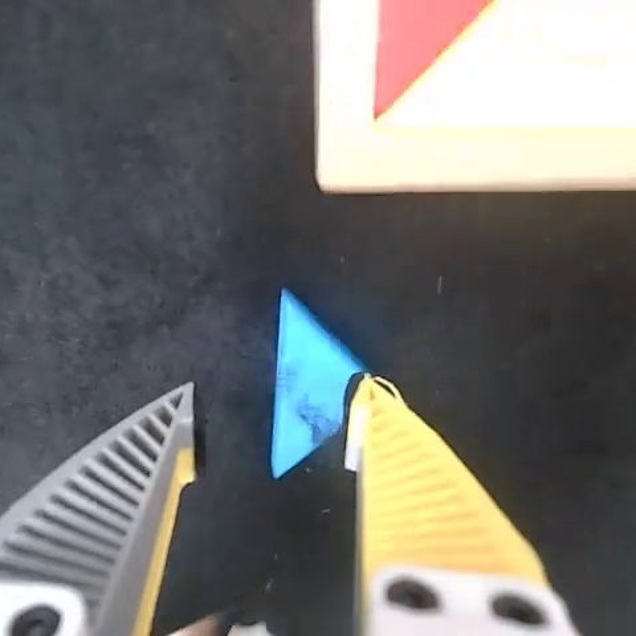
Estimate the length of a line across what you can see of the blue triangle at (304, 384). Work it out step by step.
True size ≈ 1.8 cm
Edges: (275, 383), (348, 387)
Size in the image = √((348 - 275)² + (387 - 383)²) = 73 px
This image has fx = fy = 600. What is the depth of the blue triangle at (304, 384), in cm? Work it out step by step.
Depth = focal length × true size / size in the image = 600 × 1.8 / 73 = 14.8 cm
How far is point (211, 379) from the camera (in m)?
0.152
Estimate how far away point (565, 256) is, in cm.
13.8
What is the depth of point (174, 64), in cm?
12.3
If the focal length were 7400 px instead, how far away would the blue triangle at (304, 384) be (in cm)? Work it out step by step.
Depth = focal length × true size / size in the image = 7400 × 1.8 / 73 = 182.5 cm
